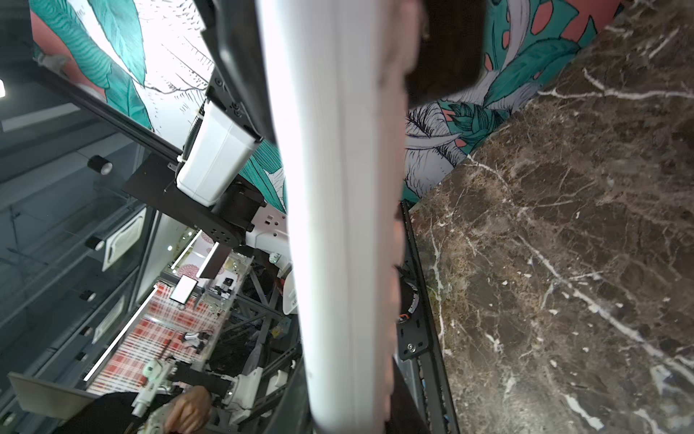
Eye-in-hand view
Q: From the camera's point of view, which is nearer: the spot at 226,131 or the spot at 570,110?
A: the spot at 226,131
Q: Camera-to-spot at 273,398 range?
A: approximately 27.9 inches
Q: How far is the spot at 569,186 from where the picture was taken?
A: approximately 13.7 inches
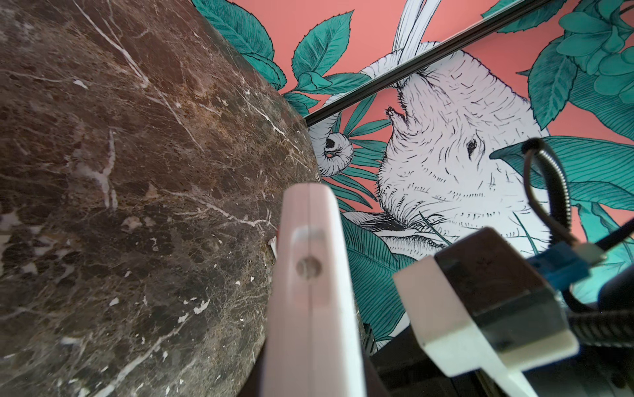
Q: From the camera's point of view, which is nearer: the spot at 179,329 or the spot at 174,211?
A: the spot at 179,329
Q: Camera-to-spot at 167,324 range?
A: approximately 7.7 inches
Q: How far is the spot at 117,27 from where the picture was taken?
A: approximately 9.6 inches
